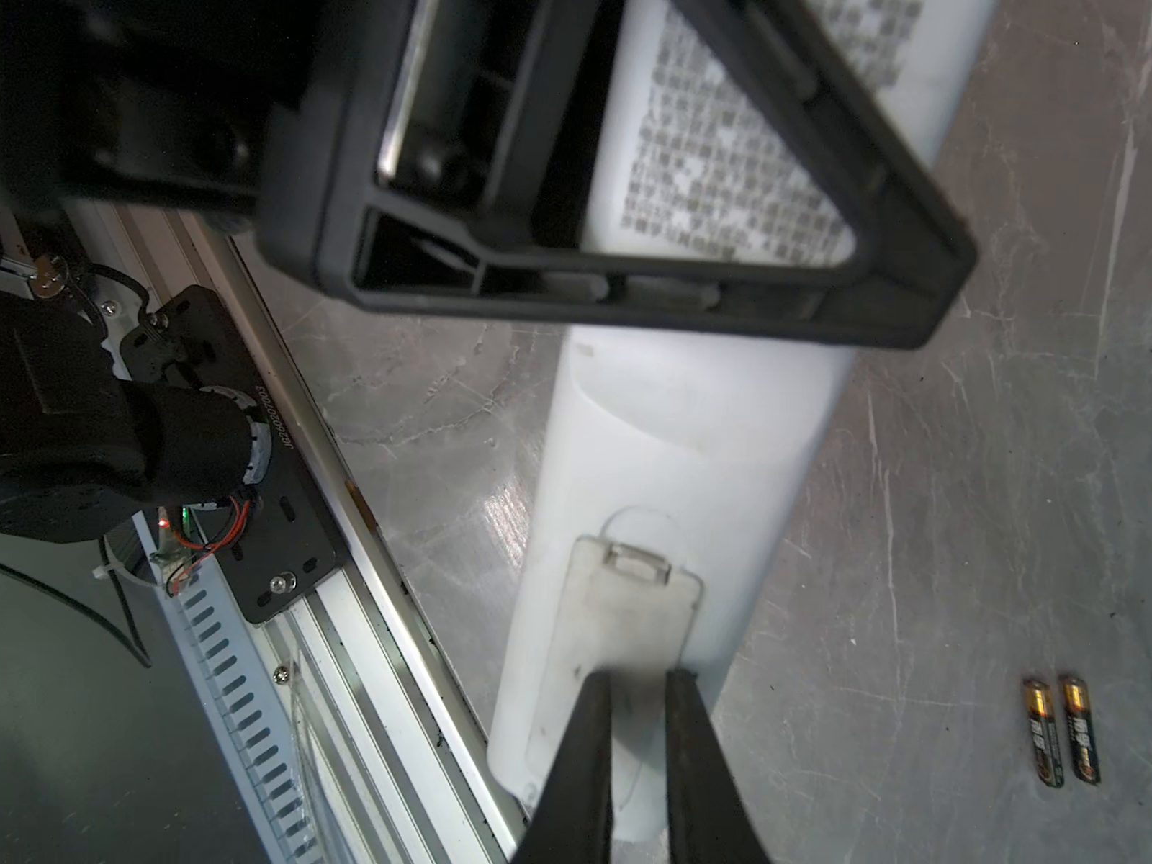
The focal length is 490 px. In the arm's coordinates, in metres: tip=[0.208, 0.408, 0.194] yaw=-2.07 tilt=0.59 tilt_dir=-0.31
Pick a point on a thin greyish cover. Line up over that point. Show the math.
Thin greyish cover: at (623, 621)
Where the gripper would land: (642, 695)
Error right in the image ~ -0.003 m
Error up in the image ~ 0.014 m
Image right, in the arm's axes = (cos(yaw), sin(yaw)) = (cos(-2.07), sin(-2.07)) = (-0.479, -0.878)
Image up, in the arm's axes = (-sin(yaw), cos(yaw)) = (0.878, -0.479)
Move = error right * image right + error up * image up = -0.003 * (-0.479, -0.878) + 0.014 * (0.878, -0.479) = (0.014, -0.004) m
New position = tip + move = (0.208, 0.408) + (0.014, -0.004) = (0.222, 0.404) m
Length of the move = sqrt(0.014**2 + (-0.004)**2) = 0.015 m
Lined up to begin with (within 0.02 m)? 0.015 < 0.02, so yes
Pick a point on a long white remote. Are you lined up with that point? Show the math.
Long white remote: at (691, 448)
Where the gripper would land: (642, 695)
Error right in the image ~ 0.010 m
Error up in the image ~ 0.044 m
Image right, in the arm's axes = (cos(yaw), sin(yaw)) = (cos(-2.07), sin(-2.07)) = (-0.479, -0.878)
Image up, in the arm's axes = (-sin(yaw), cos(yaw)) = (0.878, -0.479)
Move = error right * image right + error up * image up = 0.010 * (-0.479, -0.878) + 0.044 * (0.878, -0.479) = (0.034, -0.030) m
New position = tip + move = (0.208, 0.408) + (0.034, -0.030) = (0.242, 0.378) m
Length of the move = sqrt(0.034**2 + (-0.030)**2) = 0.045 m
Lined up (within 0.02 m)? 0.045 >= 0.02, so no
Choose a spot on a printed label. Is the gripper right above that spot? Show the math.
Printed label: at (720, 150)
Where the gripper would land: (642, 695)
Error right in the image ~ 0.016 m
Error up in the image ~ 0.083 m
Image right, in the arm's axes = (cos(yaw), sin(yaw)) = (cos(-2.07), sin(-2.07)) = (-0.479, -0.878)
Image up, in the arm's axes = (-sin(yaw), cos(yaw)) = (0.878, -0.479)
Move = error right * image right + error up * image up = 0.016 * (-0.479, -0.878) + 0.083 * (0.878, -0.479) = (0.065, -0.054) m
New position = tip + move = (0.208, 0.408) + (0.065, -0.054) = (0.273, 0.354) m
Length of the move = sqrt(0.065**2 + (-0.054)**2) = 0.085 m
Lined up (within 0.02 m)? 0.085 >= 0.02, so no
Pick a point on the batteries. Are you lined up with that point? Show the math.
Batteries: at (1042, 731)
Where the gripper would land: (642, 695)
Error right in the image ~ 0.175 m
Error up in the image ~ -0.079 m
Image right, in the arm's axes = (cos(yaw), sin(yaw)) = (cos(-2.07), sin(-2.07)) = (-0.479, -0.878)
Image up, in the arm's axes = (-sin(yaw), cos(yaw)) = (0.878, -0.479)
Move = error right * image right + error up * image up = 0.175 * (-0.479, -0.878) + (-0.079) * (0.878, -0.479) = (-0.153, -0.116) m
New position = tip + move = (0.208, 0.408) + (-0.153, -0.116) = (0.055, 0.292) m
Length of the move = sqrt((-0.153)**2 + (-0.116)**2) = 0.192 m
Lined up (within 0.02 m)? 0.192 >= 0.02, so no
